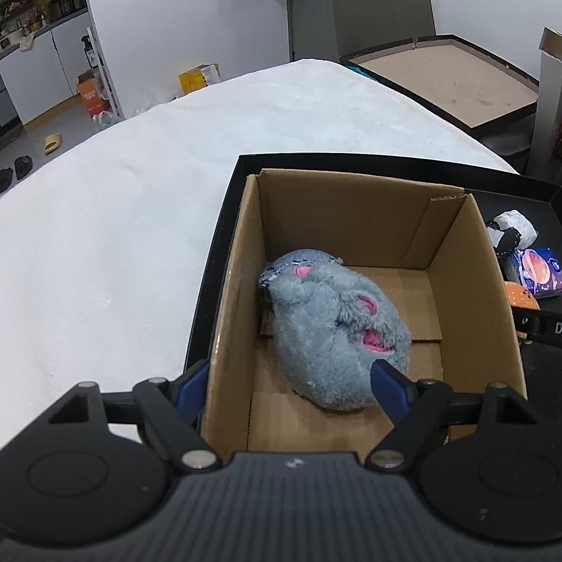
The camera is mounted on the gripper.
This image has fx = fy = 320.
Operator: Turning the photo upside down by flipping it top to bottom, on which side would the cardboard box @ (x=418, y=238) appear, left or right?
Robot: right
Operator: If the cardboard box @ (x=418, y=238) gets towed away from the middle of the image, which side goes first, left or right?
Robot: right
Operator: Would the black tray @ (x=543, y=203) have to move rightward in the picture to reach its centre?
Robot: no
